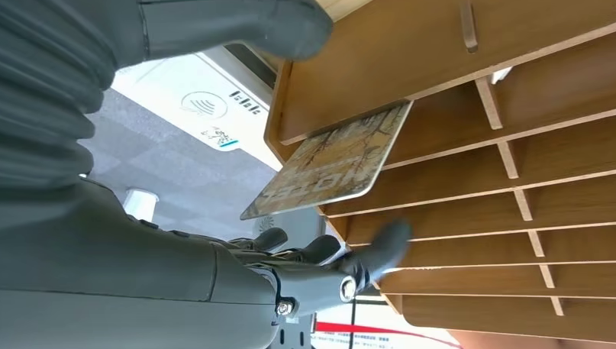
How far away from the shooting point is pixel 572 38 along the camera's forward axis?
95 millimetres

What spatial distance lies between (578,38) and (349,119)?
0.080 metres

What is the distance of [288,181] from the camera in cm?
12.4

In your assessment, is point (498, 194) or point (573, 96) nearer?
point (573, 96)

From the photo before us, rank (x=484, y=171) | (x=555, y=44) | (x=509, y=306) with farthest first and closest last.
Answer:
(x=509, y=306), (x=484, y=171), (x=555, y=44)

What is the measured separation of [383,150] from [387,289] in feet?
0.483

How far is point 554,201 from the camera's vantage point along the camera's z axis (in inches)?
5.51

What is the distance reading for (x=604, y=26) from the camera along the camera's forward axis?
90 mm

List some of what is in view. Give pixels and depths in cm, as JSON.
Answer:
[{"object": "room key card", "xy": [329, 162], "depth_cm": 11.8}]

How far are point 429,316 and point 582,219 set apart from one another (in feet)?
0.397

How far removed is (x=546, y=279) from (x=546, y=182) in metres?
0.066

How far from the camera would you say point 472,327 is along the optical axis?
0.661 feet

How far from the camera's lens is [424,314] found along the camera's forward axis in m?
0.221

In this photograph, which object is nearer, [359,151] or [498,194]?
[359,151]

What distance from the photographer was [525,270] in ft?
0.569

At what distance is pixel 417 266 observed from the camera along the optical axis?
190 millimetres

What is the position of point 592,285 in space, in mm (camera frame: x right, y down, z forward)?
(137, 54, 154)

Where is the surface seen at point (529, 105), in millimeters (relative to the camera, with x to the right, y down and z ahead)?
(82, -26, 120)
